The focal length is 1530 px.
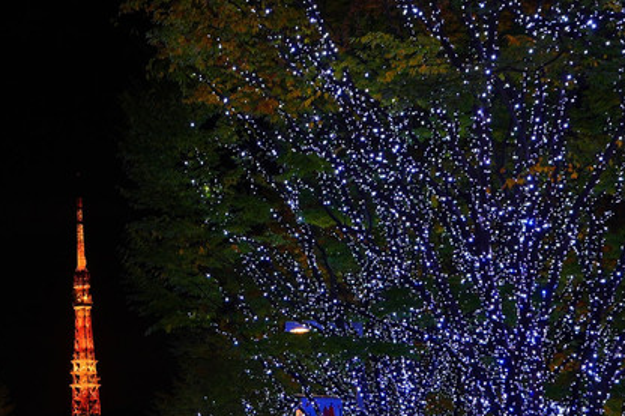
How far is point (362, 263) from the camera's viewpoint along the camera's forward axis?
17.7 metres

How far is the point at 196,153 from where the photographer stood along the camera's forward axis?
66.4 feet

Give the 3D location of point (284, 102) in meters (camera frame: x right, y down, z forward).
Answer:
(-0.28, -1.07, 15.55)

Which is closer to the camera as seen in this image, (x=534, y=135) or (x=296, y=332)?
(x=534, y=135)

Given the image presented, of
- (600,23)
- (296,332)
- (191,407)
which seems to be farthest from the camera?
(191,407)

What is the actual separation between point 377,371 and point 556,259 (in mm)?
5381

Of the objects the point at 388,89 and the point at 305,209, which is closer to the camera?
the point at 388,89

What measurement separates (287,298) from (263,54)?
5752 millimetres

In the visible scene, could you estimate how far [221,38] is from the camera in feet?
48.4

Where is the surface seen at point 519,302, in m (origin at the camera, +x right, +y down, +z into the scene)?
(2.05, 0.94, 15.39)

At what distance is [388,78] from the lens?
14.6 meters

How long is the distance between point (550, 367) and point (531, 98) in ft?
10.7

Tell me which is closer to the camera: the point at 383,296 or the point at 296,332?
the point at 383,296

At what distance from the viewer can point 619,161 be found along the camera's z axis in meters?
15.8

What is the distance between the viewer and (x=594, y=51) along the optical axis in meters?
14.1

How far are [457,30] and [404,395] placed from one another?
6.49 metres

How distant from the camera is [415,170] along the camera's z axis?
52.3 ft

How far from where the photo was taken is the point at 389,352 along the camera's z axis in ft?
55.9

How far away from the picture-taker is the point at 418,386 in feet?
65.8

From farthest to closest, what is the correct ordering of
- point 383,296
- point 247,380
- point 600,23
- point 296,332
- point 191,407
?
point 191,407 > point 247,380 > point 296,332 > point 383,296 > point 600,23

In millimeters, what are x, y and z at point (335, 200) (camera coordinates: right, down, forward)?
(270, -88, 17956)

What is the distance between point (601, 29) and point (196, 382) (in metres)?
34.2

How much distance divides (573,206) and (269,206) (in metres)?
5.02
